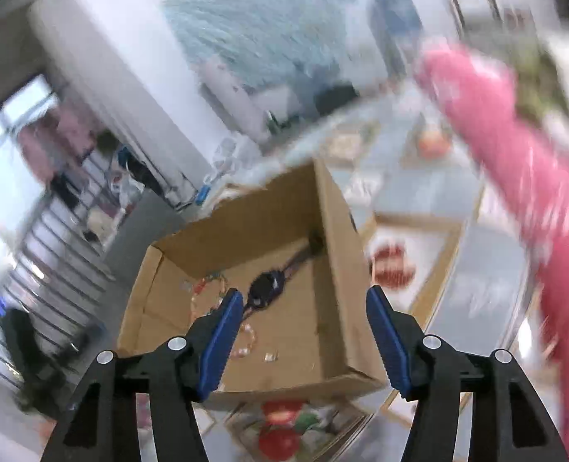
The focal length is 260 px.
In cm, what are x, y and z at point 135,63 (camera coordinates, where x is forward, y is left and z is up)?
(112.2, 94.7, 102.1)

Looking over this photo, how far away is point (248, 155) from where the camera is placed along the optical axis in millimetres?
1580

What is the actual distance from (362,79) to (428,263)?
175.0cm

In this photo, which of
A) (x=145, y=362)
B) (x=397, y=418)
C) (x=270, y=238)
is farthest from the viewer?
(x=270, y=238)

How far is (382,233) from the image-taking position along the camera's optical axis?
271 millimetres

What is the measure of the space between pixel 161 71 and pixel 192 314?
165.7 centimetres

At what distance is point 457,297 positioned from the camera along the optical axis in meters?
0.179

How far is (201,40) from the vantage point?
138.9 centimetres

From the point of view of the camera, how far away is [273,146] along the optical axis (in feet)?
5.548

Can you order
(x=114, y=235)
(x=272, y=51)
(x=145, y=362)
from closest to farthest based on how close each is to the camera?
(x=145, y=362), (x=114, y=235), (x=272, y=51)

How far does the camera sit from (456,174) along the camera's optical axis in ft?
0.788

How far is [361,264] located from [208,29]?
1.915m

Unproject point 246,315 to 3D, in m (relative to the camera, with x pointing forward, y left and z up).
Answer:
(0.310, 0.049, -0.106)

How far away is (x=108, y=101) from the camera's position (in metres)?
1.214

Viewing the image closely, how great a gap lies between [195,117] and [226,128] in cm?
31.9

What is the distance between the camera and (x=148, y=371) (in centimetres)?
6.6

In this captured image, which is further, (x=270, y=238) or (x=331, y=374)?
(x=270, y=238)

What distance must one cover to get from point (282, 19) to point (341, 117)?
4.462 ft

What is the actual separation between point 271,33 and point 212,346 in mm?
1857

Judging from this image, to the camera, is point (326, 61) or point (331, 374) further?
point (326, 61)

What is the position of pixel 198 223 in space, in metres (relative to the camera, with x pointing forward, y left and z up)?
(0.303, 0.106, 0.009)

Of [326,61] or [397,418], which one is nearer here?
[397,418]

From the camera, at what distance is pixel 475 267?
0.588 feet
